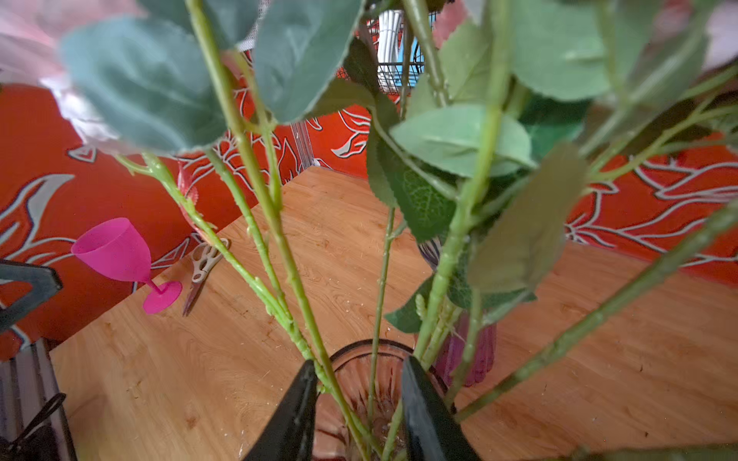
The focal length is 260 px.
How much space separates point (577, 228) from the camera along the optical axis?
1.664ft

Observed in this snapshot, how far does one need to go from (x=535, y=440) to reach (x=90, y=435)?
596mm

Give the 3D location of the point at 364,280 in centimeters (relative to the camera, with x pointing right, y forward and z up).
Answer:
(0.8, 50.5, -10.1)

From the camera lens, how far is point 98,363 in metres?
0.449

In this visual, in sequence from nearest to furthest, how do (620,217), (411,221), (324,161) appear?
(411,221), (620,217), (324,161)

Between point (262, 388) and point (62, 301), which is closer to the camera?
point (262, 388)

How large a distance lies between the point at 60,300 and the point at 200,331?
31.4cm

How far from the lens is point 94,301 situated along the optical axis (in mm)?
555

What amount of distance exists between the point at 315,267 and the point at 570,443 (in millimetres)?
446

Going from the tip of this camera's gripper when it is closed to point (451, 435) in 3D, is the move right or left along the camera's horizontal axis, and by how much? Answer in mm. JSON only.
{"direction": "right", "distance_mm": 21}

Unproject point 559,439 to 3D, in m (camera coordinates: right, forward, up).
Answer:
(0.230, 0.298, -0.232)

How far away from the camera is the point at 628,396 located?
31.9 cm

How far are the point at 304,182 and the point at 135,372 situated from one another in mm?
562

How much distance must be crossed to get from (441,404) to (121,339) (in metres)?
0.640

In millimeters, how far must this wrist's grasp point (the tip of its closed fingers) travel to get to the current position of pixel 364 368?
108

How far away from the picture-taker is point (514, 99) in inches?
2.45

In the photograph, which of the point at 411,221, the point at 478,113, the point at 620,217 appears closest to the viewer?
the point at 478,113

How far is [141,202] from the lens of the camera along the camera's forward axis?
575 millimetres

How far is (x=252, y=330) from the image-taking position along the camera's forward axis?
45.5 cm

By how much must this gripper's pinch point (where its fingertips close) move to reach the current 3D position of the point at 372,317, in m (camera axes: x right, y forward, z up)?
(0.019, 0.349, -0.097)

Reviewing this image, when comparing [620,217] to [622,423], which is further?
[620,217]

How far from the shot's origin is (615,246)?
48.0cm

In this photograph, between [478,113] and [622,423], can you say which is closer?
[478,113]

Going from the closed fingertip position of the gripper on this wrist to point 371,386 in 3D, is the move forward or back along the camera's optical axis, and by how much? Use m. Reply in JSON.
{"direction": "forward", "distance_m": 0.097}

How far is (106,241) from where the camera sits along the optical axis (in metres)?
0.455

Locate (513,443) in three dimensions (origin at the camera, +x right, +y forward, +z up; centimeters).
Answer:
(17.8, 30.1, -23.9)

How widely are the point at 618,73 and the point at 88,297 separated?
818 millimetres
